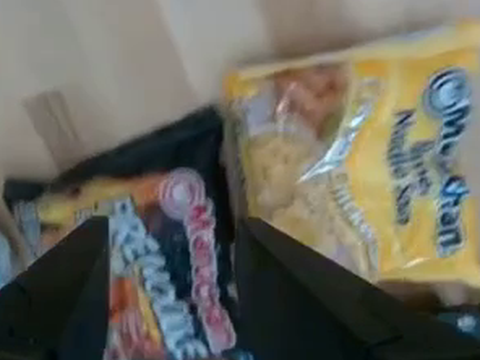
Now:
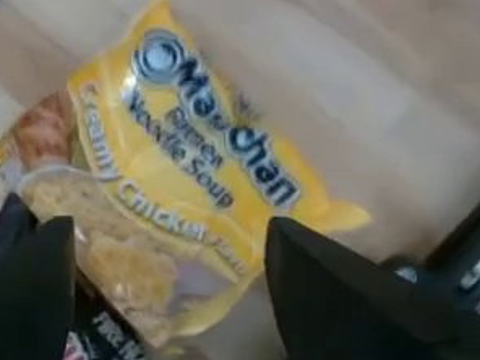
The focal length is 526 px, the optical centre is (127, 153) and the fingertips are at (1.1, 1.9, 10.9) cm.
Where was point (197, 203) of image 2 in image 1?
[382, 211]
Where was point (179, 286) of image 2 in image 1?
[328, 259]
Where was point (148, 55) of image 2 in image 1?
[440, 89]
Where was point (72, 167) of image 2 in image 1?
[315, 141]
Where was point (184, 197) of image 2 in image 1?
[377, 202]
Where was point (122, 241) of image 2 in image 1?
[310, 213]
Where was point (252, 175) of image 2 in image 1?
[438, 215]
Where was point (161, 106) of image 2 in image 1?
[419, 133]
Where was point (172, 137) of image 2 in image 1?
[402, 158]
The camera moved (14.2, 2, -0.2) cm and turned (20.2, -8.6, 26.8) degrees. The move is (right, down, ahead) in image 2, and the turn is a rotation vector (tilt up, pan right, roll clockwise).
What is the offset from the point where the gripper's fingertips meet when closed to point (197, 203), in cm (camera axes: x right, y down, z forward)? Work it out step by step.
In image 1: (382, 211)
Lens distortion: small
Without the rotation = (382, 211) rotated by (-20.2, 8.6, -26.8) degrees = (553, 253)
Parallax in x = 553 - 197 = 356 px
Pixels from centre = 553 - 127 = 426 px
Depth = (focal length × move right - pixels from centre × move ahead) / parallax = (526 × 14.2 - 426 × (-0.2)) / 356 = (7469.2 - (-85.2)) / 356 = 7554.4 / 356 = 21.2 cm
Right of the camera = (x - centre x) × depth / focal length = (197 - 127) × 21.2 / 526 = 2.8 cm
Down from the camera = (y - centre y) × depth / focal length = (203 - 153) × 21.2 / 526 = 2.0 cm
Offset = (right, down, depth) - fingertips = (2.8, 2.0, 21.2) - (1.1, 1.9, 10.9) = (1.7, 0.1, 10.3) cm
Between the fingers? no
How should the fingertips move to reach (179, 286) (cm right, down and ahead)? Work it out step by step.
In image 1: (328, 259)
Lens distortion: small
Without the rotation = (328, 259) rotated by (-20.2, 8.6, -26.8) degrees = (533, 335)
Parallax in x = 533 - 179 = 354 px
Pixels from centre = 533 - 127 = 406 px
Depth = (focal length × move right - pixels from centre × move ahead) / parallax = (526 × 14.2 - 406 × (-0.2)) / 354 = (7469.2 - (-81.2)) / 354 = 7550.4 / 354 = 21.3 cm
Right of the camera = (x - centre x) × depth / focal length = (179 - 127) × 21.3 / 526 = 2.1 cm
Down from the camera = (y - centre y) × depth / focal length = (286 - 153) × 21.3 / 526 = 5.4 cm
Offset = (right, down, depth) - fingertips = (2.1, 5.4, 21.3) - (1.1, 1.9, 10.9) = (1.0, 3.5, 10.4) cm
Between the fingers? no
